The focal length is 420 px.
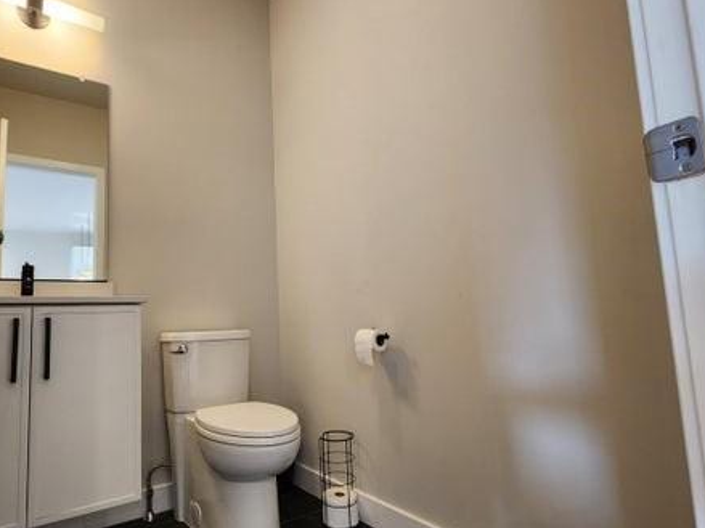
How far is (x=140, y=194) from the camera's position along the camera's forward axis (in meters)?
1.82

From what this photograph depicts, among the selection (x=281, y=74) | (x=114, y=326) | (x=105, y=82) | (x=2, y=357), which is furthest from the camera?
(x=281, y=74)

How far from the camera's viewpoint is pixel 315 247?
2.01 metres

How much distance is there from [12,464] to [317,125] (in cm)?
180

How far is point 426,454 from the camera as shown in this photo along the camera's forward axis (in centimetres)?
147

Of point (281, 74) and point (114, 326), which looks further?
point (281, 74)

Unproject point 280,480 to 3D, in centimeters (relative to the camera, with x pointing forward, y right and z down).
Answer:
(200, -37, 107)

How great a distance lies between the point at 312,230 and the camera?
80.1 inches

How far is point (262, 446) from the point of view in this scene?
128 cm

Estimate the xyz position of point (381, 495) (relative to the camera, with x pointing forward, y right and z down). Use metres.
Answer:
(1.61, 0.10, 0.89)

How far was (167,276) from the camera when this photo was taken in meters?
1.85

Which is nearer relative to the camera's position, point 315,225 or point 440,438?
point 440,438

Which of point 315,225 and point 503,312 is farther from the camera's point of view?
point 315,225

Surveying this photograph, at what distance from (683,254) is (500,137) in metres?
0.92

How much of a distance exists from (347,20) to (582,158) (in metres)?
1.24

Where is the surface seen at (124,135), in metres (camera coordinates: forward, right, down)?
(1.80, -1.06, -0.59)

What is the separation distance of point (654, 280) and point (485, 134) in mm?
604

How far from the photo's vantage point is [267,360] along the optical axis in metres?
2.13

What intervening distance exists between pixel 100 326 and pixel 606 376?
1502 mm

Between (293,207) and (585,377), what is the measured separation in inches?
58.8

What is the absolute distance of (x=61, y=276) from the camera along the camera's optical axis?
158cm

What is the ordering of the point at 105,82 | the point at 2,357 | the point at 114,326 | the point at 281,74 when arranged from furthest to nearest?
1. the point at 281,74
2. the point at 105,82
3. the point at 114,326
4. the point at 2,357

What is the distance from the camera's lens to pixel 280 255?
225 centimetres
